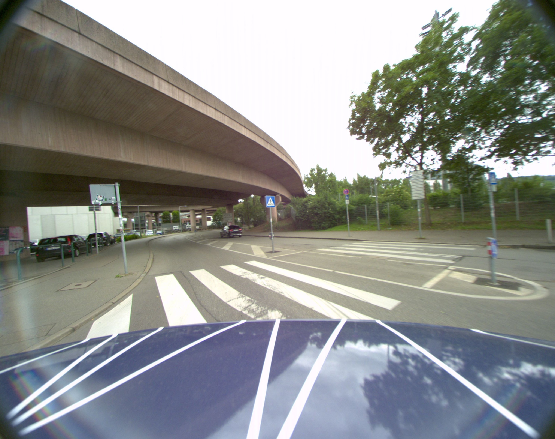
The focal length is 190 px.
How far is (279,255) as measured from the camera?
1041 centimetres

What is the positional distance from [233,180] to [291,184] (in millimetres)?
21210

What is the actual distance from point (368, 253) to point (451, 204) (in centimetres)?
1284

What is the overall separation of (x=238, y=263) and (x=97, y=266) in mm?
6573

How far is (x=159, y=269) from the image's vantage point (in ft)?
25.8

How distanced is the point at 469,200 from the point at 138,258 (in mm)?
23675

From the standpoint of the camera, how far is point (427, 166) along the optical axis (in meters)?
16.2

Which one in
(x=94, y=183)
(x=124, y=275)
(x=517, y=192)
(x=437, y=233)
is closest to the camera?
(x=124, y=275)

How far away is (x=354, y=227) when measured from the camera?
21211mm

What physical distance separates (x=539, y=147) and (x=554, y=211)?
14.9 ft

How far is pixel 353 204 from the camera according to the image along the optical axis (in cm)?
2313

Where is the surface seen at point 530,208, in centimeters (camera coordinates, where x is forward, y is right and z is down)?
(1376, 1779, -96)

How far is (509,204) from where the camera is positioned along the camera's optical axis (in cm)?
1492

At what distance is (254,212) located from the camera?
53556 millimetres

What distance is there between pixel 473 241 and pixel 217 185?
1972cm

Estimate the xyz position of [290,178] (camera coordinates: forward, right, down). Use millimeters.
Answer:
(32276, 1969, -7182)

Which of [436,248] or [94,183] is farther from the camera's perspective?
[94,183]

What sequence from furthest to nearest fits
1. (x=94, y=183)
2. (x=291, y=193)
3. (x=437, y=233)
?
(x=291, y=193) → (x=94, y=183) → (x=437, y=233)

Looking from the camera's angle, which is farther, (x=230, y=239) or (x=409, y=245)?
(x=230, y=239)

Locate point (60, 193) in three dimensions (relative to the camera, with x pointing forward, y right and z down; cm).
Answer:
(1657, -1857, -236)

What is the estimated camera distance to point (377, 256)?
339 inches

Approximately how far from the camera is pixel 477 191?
51.3 feet

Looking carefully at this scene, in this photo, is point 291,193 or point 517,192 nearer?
point 517,192
